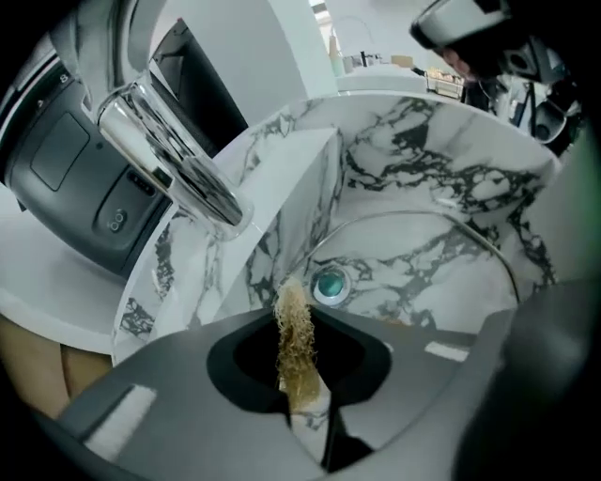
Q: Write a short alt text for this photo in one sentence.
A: A wrist-camera view of a gripper holding a bristly tan object over a marble-patterned sink.
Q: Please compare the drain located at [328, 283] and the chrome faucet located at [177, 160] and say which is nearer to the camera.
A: the chrome faucet
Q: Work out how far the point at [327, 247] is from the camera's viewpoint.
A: approximately 23.0 centimeters
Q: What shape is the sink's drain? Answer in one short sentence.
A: The drain is round.
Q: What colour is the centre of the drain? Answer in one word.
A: Green
